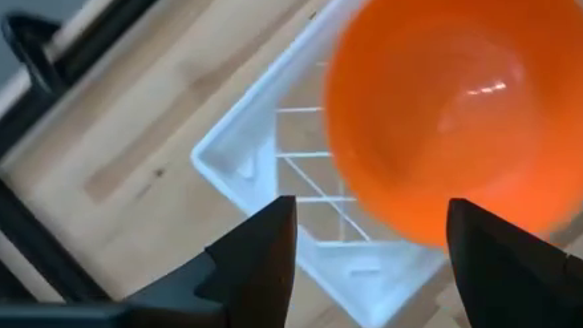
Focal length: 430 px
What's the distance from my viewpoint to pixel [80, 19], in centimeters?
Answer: 39.7 centimeters
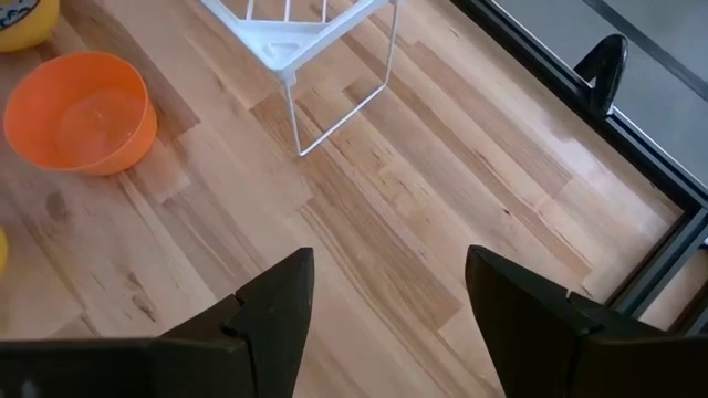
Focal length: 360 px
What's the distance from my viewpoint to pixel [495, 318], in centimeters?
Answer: 8.8 centimeters
